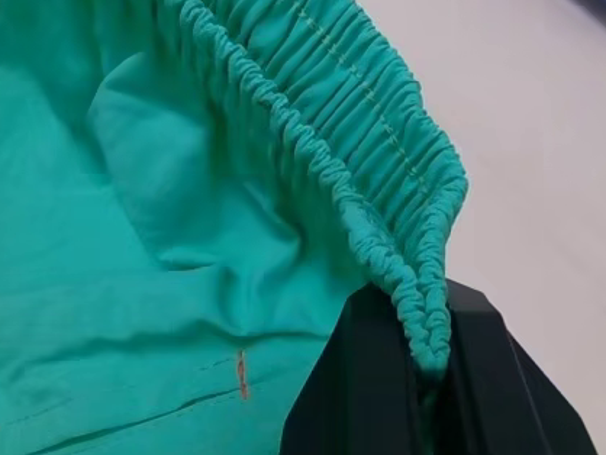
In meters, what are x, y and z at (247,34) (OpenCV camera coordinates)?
(-0.010, -0.037, 0.110)

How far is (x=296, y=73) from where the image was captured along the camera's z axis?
0.354ft

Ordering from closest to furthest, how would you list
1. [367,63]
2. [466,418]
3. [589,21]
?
[466,418]
[367,63]
[589,21]

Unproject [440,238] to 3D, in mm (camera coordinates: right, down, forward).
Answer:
(20, 2, 81)

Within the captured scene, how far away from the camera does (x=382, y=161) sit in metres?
0.10

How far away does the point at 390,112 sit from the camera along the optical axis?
100mm

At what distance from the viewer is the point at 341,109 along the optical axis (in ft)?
0.34

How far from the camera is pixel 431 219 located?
8.4 cm

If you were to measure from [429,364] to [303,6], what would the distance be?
0.07 meters

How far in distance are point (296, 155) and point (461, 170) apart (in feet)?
0.10

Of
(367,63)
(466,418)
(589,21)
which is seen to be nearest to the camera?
(466,418)

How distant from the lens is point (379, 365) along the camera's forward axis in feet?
0.21

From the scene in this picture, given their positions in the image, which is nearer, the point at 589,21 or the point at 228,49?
the point at 228,49

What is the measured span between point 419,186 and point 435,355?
0.04 meters

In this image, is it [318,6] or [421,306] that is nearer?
[421,306]

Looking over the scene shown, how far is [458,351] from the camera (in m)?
0.07

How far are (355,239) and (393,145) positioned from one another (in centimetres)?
2.2

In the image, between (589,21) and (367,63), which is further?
(589,21)

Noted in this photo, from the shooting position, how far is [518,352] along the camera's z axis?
0.224 feet

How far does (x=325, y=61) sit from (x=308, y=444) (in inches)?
2.78

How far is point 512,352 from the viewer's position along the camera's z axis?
0.07 m

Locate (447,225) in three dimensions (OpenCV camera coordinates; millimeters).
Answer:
(22, 0, 84)

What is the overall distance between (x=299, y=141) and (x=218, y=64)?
23 mm
